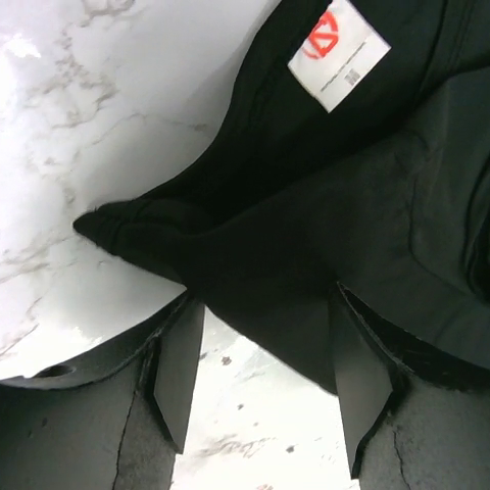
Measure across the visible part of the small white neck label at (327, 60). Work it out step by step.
True size: about 3.2 cm
Opposite edges: (304, 86), (366, 20)
Apparent size = sqrt((366 - 304)^2 + (86 - 20)^2) = 91 px
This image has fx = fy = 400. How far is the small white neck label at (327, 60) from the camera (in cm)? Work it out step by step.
Distance from the camera = focal length * true size / apparent size = 400 * 3.2 / 91 = 14.1 cm
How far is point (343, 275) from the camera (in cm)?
16.3
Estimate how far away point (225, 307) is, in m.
0.148
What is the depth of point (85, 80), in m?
0.115
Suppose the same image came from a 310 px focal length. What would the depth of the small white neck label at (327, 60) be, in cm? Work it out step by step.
Distance from the camera = focal length * true size / apparent size = 310 * 3.2 / 91 = 10.9 cm
